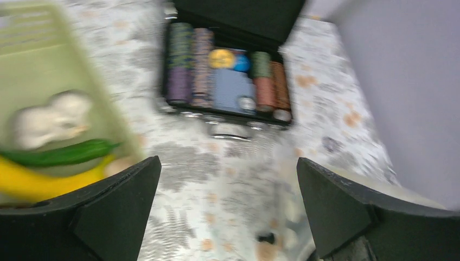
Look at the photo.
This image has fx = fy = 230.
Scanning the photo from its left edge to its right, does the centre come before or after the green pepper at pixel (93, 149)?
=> After
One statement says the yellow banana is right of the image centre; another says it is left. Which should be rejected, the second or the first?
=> The first
